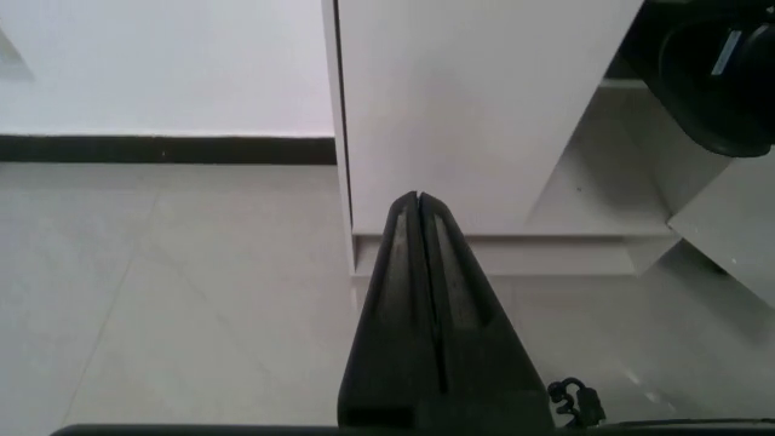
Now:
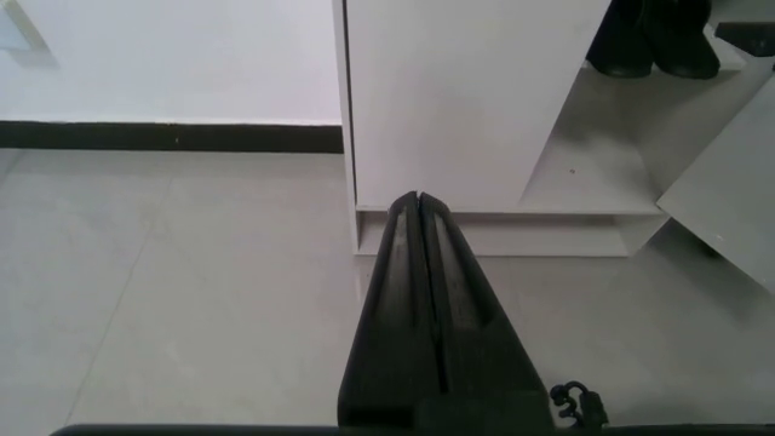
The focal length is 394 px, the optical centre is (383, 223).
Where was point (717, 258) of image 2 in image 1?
[726, 277]
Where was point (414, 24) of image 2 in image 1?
[413, 46]
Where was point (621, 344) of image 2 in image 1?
[629, 371]
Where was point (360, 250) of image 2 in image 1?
[356, 271]
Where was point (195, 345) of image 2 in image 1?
[182, 377]
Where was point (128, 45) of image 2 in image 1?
[108, 55]
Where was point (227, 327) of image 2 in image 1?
[215, 356]
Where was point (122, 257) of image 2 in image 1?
[105, 280]
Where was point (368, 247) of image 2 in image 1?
[365, 268]
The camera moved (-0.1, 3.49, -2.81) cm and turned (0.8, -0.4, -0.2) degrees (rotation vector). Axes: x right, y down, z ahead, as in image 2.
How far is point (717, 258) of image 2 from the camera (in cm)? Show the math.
Same point in image 1: (726, 277)
Lens distortion: too large to triangulate
Depth ≈ 60.0 cm
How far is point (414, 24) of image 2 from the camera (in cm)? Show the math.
Same point in image 1: (413, 46)
Lens distortion: small
Without the rotation = (413, 46) rotated by (-0.8, 0.4, 0.2) degrees = (416, 53)
Parallax in y = 53 − 24 = 29 px
Pixels from centre = 53 − 223 = -170 px
Depth = (focal length × move down − pixels from centre × move ahead) / parallax = (394 × 3.49 − (-170) × (-2.81)) / 29 = (1375.06 − 477.7) / 29 = 897.36 / 29 = 30.9 cm
